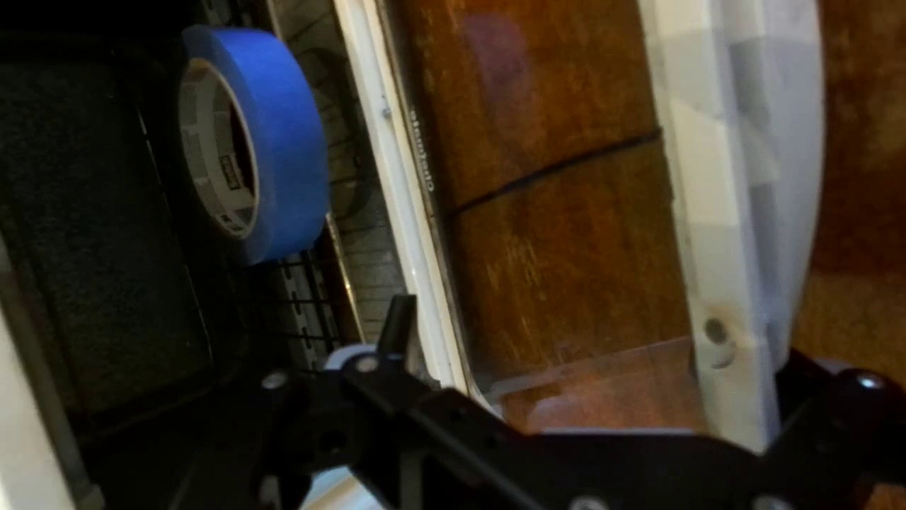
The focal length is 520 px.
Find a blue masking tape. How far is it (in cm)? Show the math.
Pixel: (246, 101)
Opposite edges: (226, 28), (281, 256)
Size in pixels = √((281 - 226)² + (256 - 28)²) = 235 px
Physical size ≈ 9.6 cm
Depth = focal length · physical size / size in pixels = 520 · 9.6 / 235 = 21.2 cm
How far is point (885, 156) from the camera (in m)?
0.154
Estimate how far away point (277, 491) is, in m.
0.088
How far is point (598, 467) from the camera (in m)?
0.085
